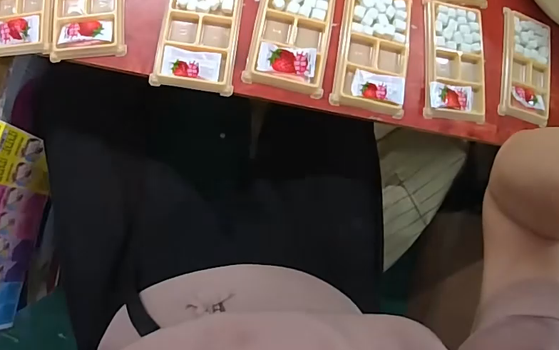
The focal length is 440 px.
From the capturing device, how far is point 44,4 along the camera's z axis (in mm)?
378

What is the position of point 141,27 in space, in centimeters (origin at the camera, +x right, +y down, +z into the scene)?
(-13.9, -14.5, 40.8)

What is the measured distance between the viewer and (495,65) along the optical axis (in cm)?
47.8

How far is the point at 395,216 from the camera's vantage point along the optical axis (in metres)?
1.097

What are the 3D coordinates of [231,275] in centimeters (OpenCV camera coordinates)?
(-4.4, 9.8, 41.6)

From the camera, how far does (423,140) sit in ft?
3.441

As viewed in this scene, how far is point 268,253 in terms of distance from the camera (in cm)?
44.5

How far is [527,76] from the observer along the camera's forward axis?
47.2 centimetres

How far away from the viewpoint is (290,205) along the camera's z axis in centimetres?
51.2

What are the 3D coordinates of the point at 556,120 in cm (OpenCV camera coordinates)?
(35.8, -5.1, 48.2)

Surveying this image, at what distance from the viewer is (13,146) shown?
1.729 ft

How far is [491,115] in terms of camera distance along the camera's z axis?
0.473 meters
